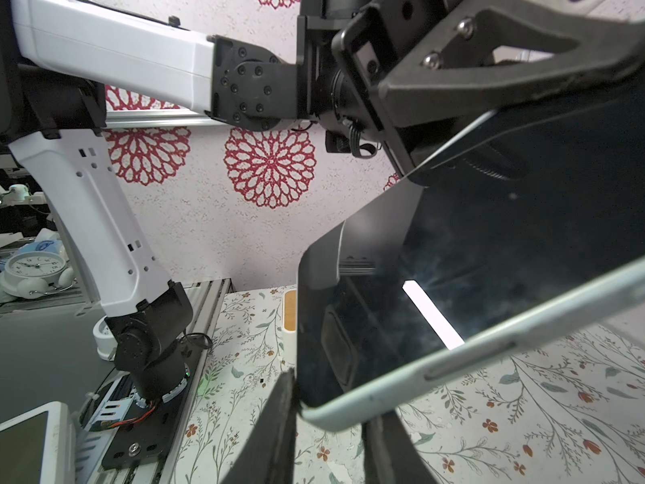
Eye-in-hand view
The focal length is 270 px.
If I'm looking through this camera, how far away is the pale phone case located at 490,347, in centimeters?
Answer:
I'd say 5.9 centimeters.
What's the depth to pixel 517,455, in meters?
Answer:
Pixel 517,455 sits about 0.307 meters away.
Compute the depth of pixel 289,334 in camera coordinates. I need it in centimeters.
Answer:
Roughly 43.1 centimeters.
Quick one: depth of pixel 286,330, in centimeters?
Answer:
43.3 centimeters.
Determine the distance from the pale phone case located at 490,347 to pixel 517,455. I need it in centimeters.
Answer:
That's roughly 37.4 centimeters.
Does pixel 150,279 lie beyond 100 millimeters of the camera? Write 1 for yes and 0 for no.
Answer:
1
